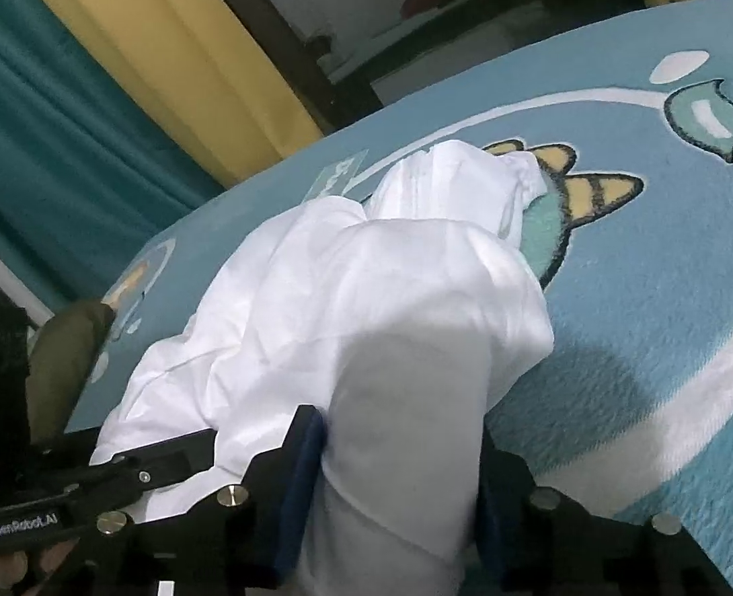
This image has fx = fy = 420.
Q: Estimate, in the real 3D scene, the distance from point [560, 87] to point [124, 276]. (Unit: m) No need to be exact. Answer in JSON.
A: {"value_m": 0.70}
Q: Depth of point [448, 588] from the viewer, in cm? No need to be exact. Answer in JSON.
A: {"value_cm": 8}
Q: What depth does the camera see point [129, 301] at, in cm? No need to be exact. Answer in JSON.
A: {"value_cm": 51}
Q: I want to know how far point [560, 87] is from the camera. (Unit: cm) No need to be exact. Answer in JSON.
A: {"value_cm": 24}
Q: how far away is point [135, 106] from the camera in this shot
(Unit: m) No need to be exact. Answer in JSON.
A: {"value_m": 0.55}
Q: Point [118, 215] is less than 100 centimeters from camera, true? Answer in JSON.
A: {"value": true}
